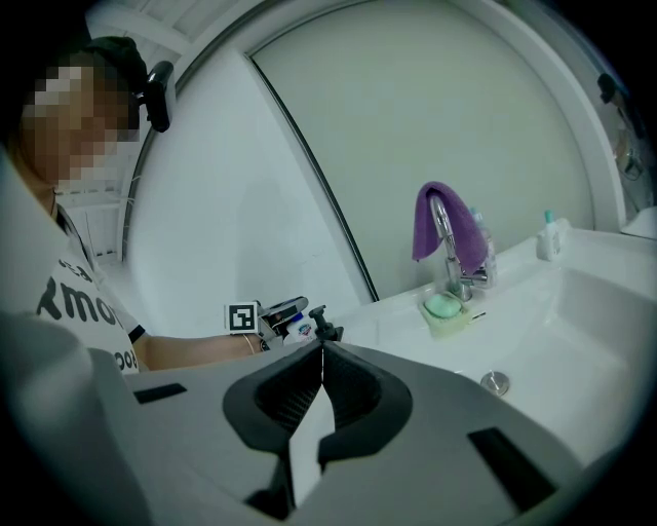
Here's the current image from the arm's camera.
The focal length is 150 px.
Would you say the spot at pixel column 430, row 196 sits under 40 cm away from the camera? Yep.
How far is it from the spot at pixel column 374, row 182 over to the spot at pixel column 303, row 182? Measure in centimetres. About 27.6 cm.
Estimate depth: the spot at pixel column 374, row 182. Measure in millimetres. About 525 mm.
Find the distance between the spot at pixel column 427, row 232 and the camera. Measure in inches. About 9.3 in.
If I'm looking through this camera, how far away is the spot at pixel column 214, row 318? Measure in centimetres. About 73.6 cm.
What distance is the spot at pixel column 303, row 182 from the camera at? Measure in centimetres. About 41.9 cm.
